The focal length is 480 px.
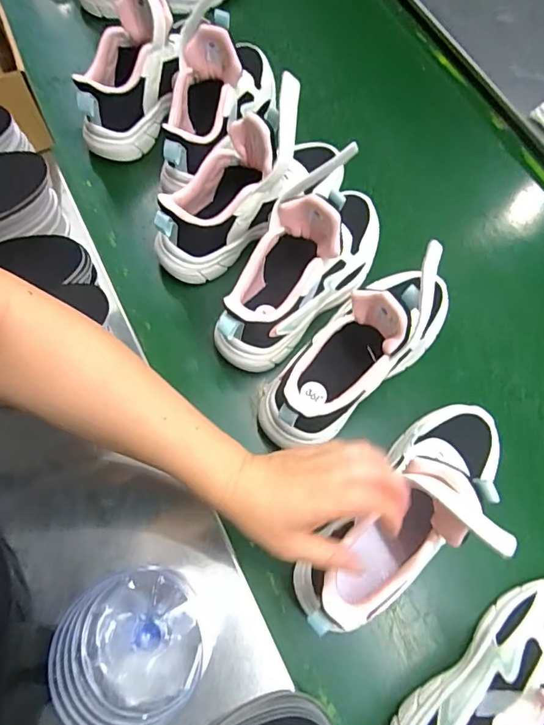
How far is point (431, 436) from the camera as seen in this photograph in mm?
445

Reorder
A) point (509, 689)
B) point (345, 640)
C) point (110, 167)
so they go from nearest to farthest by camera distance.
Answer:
point (509, 689)
point (345, 640)
point (110, 167)

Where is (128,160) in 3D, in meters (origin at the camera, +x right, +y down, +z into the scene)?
(-0.183, -0.257, 0.608)

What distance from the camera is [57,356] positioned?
11.21 inches

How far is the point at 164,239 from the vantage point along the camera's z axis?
20.06 inches

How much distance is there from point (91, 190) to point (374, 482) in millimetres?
506

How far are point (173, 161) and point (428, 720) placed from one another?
57.5cm

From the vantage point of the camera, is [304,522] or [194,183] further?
[194,183]

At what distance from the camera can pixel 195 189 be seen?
1.653 ft

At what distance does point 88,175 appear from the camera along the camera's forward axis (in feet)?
1.976

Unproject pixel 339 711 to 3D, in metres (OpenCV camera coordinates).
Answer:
(0.058, 0.301, 0.412)

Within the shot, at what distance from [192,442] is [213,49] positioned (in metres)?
0.447

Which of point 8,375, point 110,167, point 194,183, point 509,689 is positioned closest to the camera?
point 8,375

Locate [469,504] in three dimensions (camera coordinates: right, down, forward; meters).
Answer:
(0.138, 0.099, 0.334)

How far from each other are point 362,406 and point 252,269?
0.619 feet

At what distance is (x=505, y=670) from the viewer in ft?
1.235

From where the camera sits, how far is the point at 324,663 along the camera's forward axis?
0.425 metres

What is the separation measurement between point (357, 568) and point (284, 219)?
1.032 ft

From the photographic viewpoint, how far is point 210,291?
553mm

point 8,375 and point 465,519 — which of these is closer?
point 8,375

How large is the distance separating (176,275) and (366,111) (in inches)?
14.49

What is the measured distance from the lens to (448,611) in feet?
1.463

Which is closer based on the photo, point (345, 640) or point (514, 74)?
point (345, 640)
